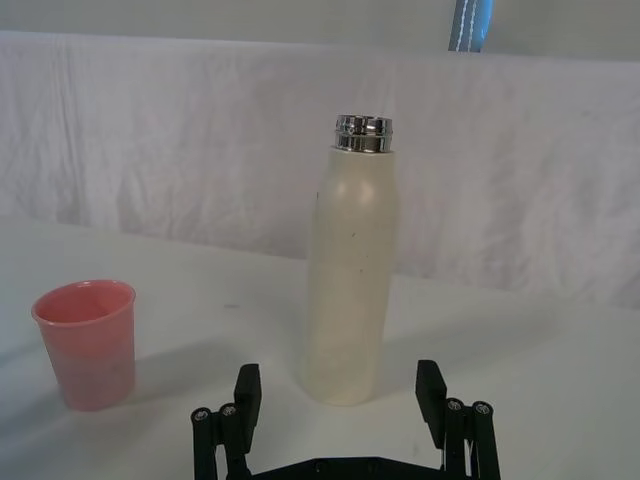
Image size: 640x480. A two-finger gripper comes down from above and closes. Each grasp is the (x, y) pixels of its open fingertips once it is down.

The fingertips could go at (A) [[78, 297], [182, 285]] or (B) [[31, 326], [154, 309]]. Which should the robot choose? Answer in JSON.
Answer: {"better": "B", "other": "misses"}

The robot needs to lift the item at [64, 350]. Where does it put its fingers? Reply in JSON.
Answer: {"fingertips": [[21, 347], [152, 317]]}

